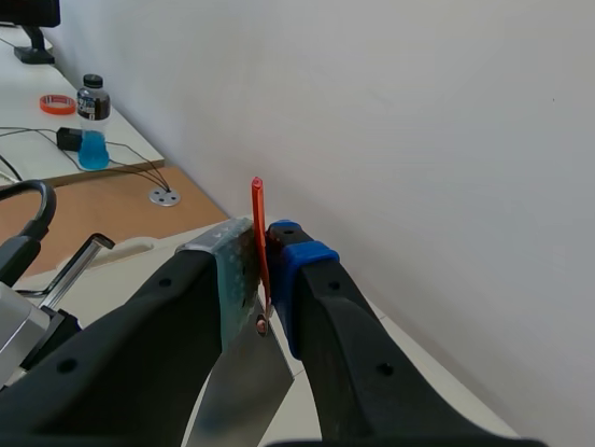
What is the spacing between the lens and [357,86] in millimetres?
691

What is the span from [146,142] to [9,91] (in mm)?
430

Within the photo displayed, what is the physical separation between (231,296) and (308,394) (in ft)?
1.301

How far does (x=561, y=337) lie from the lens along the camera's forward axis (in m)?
0.568

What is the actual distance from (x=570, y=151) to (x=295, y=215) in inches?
20.06

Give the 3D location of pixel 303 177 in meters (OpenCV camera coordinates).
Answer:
(0.013, -0.091, 0.830)

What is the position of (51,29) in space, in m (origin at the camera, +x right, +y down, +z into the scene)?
(-0.879, -0.691, 1.498)

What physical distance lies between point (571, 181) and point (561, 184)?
0.013 metres

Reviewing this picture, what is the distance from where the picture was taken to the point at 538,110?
51.8 cm

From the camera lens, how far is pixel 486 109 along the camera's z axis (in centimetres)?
56.0

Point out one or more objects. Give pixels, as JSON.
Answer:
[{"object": "thin orange handle", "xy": [259, 223]}]

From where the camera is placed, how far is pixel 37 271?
76.4cm

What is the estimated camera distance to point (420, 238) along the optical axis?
687 millimetres

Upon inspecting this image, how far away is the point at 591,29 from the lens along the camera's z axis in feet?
1.513

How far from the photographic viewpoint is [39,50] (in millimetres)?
1422

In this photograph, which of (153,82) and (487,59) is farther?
(153,82)

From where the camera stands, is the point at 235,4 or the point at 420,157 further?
the point at 235,4

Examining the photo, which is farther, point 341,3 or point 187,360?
point 341,3
